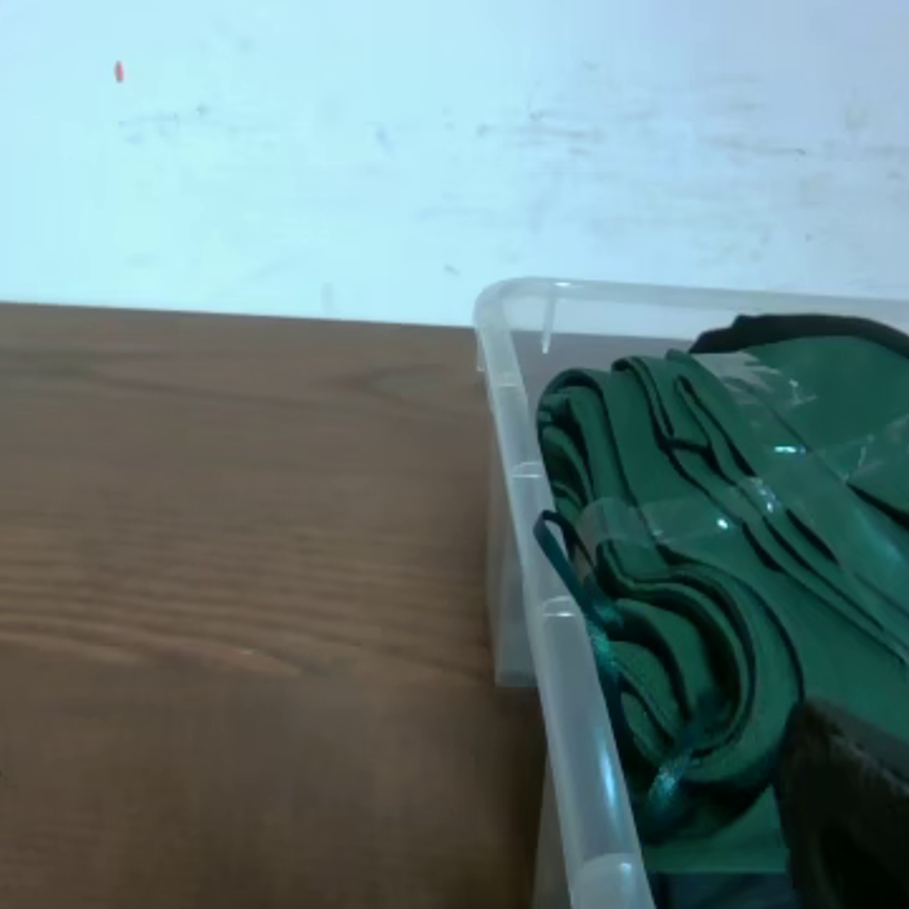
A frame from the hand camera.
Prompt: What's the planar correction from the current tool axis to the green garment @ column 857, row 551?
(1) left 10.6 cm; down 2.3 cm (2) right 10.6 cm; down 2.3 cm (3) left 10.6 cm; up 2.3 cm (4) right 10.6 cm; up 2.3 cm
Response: 2

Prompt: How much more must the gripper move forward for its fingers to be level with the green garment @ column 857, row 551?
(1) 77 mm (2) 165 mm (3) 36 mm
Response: 1

